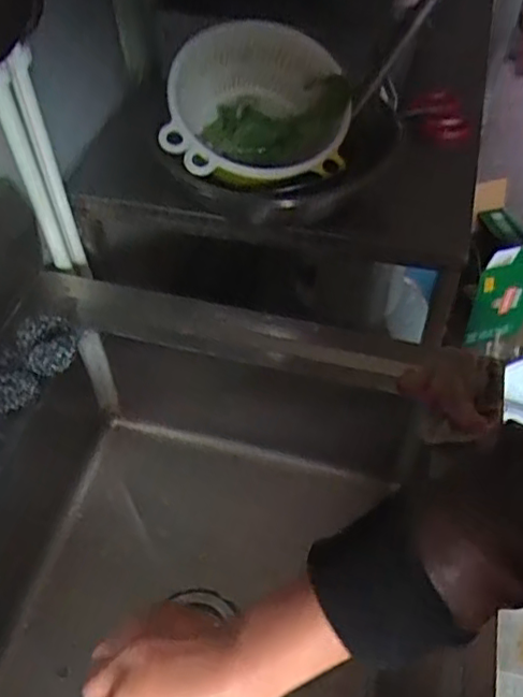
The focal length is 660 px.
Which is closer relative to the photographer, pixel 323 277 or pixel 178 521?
pixel 178 521

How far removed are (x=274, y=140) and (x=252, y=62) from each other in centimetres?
8.7

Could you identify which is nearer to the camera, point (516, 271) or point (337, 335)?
point (337, 335)

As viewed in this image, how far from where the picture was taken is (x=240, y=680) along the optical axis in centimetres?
37.9

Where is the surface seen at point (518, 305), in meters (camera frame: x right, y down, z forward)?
(0.672, -0.112, 1.728)

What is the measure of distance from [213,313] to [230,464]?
22.0 cm

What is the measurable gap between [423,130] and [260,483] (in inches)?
19.82

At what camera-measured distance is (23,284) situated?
0.750 metres

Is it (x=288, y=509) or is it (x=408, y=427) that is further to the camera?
(x=288, y=509)

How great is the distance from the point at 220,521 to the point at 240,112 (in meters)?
0.492

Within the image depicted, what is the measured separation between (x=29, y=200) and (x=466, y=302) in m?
1.188

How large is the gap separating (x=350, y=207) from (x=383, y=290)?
1.200 feet

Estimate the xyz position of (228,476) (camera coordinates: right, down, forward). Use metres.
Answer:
(-0.043, 0.165, 0.850)

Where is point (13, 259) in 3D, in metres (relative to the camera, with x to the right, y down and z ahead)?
(-0.276, -0.099, 0.736)

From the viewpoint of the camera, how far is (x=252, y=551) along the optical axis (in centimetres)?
79.9

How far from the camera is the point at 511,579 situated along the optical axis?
355 millimetres

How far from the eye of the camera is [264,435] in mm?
834

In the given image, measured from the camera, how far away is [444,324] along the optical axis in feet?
2.769

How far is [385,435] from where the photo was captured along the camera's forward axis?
75.3 centimetres

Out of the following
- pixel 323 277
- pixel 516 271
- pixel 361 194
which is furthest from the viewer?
pixel 516 271

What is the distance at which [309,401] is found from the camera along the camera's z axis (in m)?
0.754

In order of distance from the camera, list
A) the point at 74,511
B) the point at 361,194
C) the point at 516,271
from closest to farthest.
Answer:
1. the point at 361,194
2. the point at 74,511
3. the point at 516,271

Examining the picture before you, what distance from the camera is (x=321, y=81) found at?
29.33 inches
